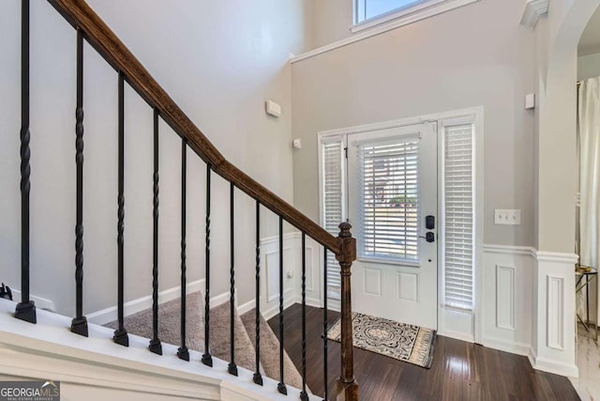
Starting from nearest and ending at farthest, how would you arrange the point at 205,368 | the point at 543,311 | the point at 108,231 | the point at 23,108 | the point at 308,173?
the point at 23,108, the point at 205,368, the point at 108,231, the point at 543,311, the point at 308,173

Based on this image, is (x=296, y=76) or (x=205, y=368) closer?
(x=205, y=368)

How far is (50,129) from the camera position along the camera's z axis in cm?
150

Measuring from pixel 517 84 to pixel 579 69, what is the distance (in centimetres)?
139

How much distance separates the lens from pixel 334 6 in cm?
379

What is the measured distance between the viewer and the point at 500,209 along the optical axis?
2.39m

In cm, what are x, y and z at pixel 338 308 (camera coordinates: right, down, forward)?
(46, 127, 323)

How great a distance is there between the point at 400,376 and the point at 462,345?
2.64 ft

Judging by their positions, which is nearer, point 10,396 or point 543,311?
point 10,396

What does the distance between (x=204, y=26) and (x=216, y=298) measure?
2348 millimetres

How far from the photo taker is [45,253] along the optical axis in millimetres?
1475

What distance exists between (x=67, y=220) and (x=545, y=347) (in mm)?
3399

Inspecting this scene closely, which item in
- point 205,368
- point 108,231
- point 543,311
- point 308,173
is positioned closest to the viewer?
point 205,368

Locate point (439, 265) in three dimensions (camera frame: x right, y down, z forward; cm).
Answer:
(135, 63, 265)

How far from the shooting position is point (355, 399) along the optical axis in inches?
56.8

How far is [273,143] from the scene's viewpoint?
3166mm

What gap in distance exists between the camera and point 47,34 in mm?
1490

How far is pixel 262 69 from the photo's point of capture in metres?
3.03

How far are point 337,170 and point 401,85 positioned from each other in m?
1.10

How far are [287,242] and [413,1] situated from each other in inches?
128

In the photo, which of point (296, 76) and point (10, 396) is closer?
point (10, 396)

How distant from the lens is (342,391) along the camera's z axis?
4.61ft

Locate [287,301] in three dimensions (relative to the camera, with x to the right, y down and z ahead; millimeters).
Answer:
(-151, 1209, 3271)
